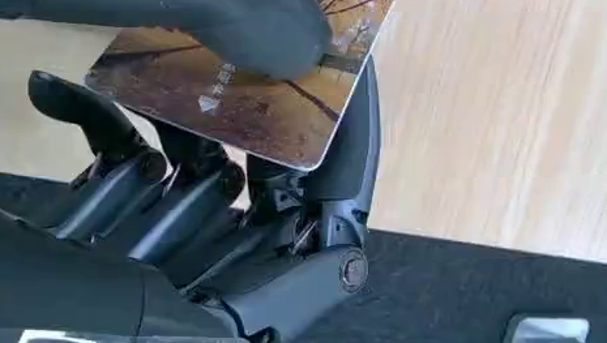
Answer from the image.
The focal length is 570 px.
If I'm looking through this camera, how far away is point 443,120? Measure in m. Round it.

It's 0.29 m away.

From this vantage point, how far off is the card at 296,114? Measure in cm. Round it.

12 cm, roughly.

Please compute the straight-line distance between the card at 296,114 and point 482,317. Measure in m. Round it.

About 1.40 m apart.

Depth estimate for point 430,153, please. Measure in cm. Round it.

About 29 cm.

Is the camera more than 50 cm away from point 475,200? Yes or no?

no

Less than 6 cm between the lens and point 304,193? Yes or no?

no

